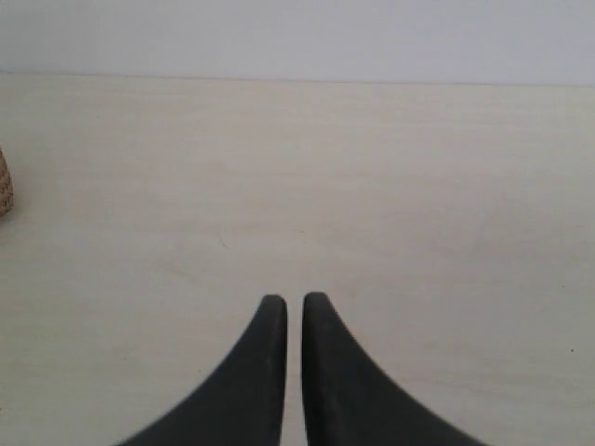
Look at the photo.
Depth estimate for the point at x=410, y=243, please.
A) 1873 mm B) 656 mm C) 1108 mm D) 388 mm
D) 388 mm

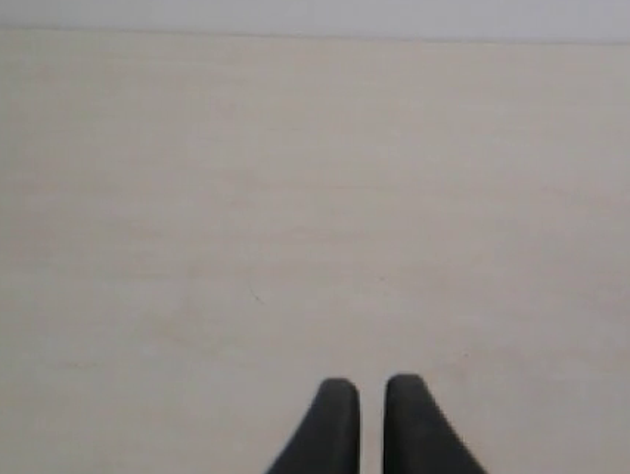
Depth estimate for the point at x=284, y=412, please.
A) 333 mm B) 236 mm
A) 333 mm

